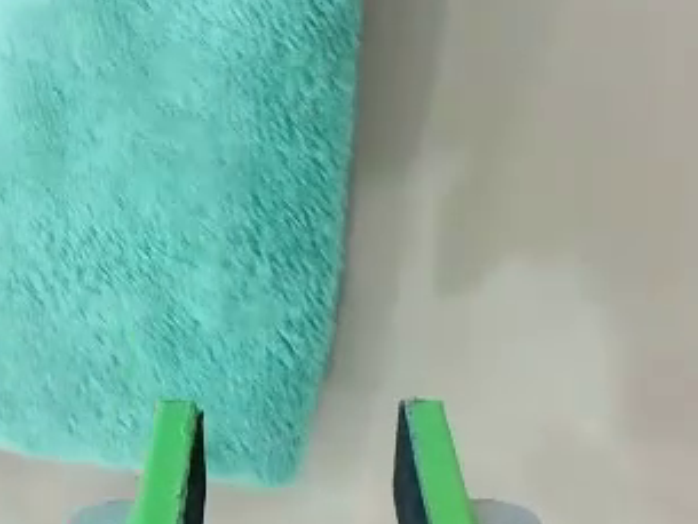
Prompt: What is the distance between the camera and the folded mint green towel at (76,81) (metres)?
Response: 0.182 metres

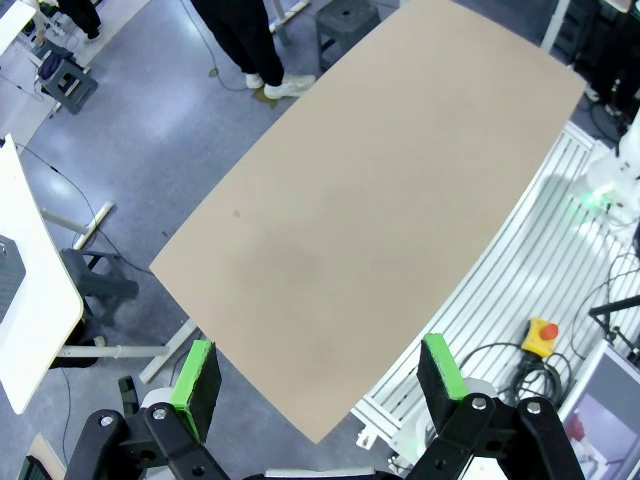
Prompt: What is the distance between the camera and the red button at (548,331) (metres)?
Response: 0.699 metres

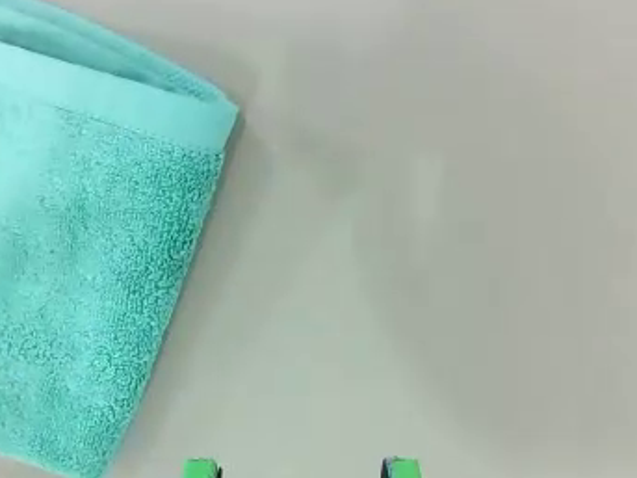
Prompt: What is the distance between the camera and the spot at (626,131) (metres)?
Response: 0.252 metres

